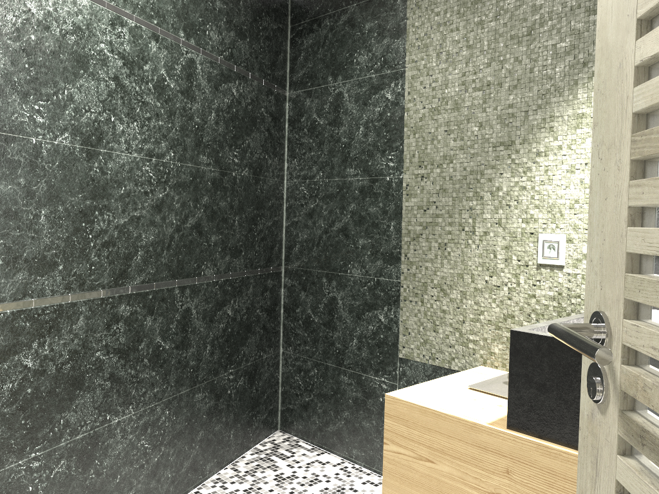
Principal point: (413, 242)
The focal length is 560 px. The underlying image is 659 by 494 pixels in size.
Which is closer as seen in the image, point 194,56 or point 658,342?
point 658,342

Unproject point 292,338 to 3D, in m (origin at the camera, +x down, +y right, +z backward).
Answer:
(0.61, -0.78, -3.59)

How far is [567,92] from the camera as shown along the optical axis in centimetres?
233

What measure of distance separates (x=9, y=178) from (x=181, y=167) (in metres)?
0.86

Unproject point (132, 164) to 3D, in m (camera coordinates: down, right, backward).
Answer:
(-0.33, -1.17, -2.35)

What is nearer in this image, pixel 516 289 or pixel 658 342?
pixel 658 342

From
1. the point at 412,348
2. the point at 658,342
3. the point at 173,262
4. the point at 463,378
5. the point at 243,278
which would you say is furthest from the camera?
the point at 243,278

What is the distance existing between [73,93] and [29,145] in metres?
0.27

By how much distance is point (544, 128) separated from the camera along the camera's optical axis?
2404 mm

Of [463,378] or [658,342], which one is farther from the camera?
[463,378]

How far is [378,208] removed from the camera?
3072mm

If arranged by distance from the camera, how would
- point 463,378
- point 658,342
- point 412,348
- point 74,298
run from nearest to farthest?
point 658,342, point 74,298, point 463,378, point 412,348

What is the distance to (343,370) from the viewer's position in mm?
3266

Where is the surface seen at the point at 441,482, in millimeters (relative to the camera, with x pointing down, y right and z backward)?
(838, 94, -1963)

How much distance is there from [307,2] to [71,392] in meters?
2.54

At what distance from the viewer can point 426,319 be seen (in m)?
2.84

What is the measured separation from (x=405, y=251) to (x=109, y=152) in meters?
1.42

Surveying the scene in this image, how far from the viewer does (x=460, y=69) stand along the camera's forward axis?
270 cm

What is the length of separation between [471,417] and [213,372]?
1635mm

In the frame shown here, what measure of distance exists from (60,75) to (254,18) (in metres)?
1.43

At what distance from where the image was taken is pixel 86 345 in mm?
2155

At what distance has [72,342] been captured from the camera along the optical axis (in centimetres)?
209

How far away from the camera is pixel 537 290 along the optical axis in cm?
243
